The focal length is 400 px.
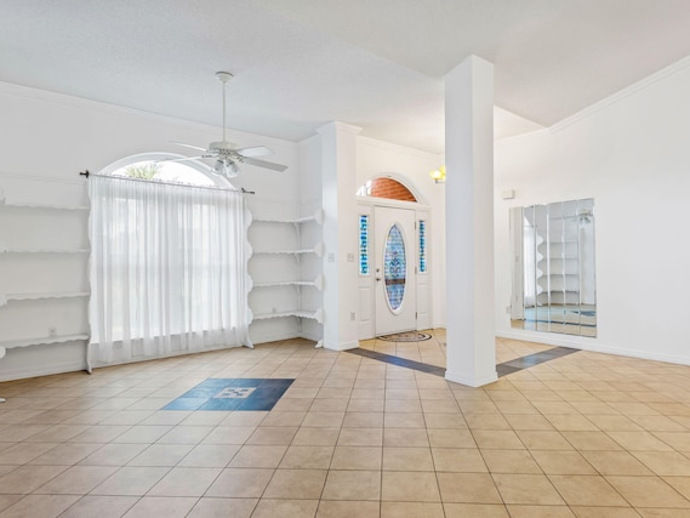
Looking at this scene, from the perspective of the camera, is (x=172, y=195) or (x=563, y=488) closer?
(x=563, y=488)

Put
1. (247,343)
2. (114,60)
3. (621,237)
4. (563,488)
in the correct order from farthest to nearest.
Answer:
1. (247,343)
2. (621,237)
3. (114,60)
4. (563,488)

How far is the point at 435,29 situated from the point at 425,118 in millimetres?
1982

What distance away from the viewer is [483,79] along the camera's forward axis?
3.83 metres

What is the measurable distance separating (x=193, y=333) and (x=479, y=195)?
4.00m

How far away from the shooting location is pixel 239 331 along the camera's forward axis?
5.77 metres

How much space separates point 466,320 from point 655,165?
2.99 metres

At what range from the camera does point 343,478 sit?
2.25 m

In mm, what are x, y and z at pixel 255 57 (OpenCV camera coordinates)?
(-838, -1885, 3779)

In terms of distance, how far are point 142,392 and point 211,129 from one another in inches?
140

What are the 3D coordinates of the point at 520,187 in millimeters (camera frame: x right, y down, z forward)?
(2659, -1082, 5968)

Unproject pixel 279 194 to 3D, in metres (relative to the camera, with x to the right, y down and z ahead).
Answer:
(-1.02, -1.00, 6.27)

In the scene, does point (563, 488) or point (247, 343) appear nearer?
point (563, 488)

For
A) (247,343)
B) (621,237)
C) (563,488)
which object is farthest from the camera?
(247,343)

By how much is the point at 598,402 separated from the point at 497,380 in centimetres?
89

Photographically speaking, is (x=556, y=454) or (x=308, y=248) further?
(x=308, y=248)

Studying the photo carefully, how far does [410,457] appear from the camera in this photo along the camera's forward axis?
8.04 feet

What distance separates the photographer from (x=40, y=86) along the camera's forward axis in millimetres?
4368

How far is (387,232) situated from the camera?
21.5ft

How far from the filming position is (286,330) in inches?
252

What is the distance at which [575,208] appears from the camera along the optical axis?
209 inches

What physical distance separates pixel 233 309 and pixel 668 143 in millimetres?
5732

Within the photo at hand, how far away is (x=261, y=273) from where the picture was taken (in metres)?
6.11
